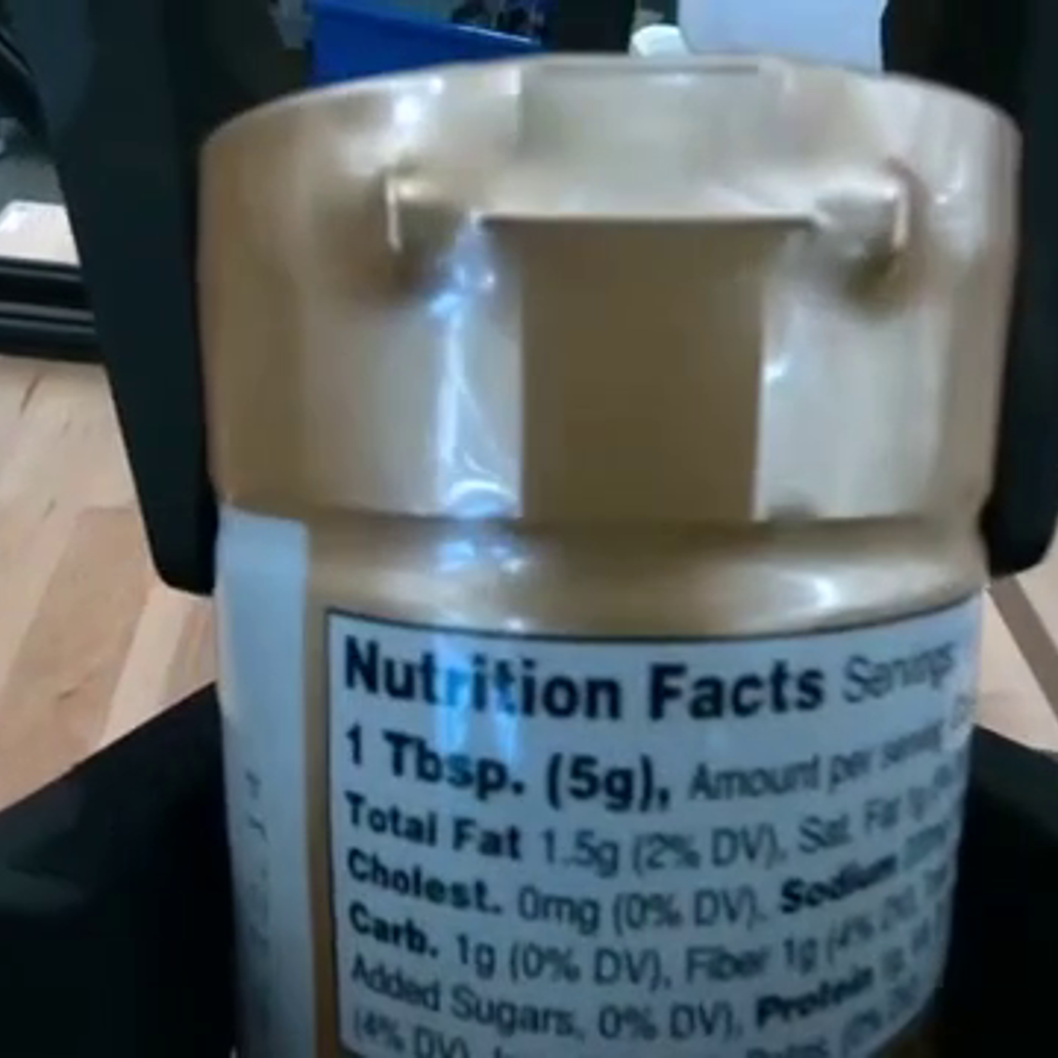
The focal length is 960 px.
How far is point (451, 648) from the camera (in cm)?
5.5
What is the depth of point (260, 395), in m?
0.061
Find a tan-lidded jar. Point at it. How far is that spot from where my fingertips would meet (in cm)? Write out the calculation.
Where the fingertips would meet: pixel (562, 696), depth ≈ 10.9 cm
Tan-lidded jar: pixel (612, 283), depth ≈ 5.0 cm
Forward = object depth − fingertip depth = 5.0 − 10.9 = -5.9 cm
Right of the fingertips ≈ -0.3 cm
Down from the fingertips ≈ -3.2 cm
Straight-line distance = √(forward² + right² + down²) = √((-5.9)² + (-0.3)² + (-3.2)²) = 6.7 cm
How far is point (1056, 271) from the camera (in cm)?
6.8
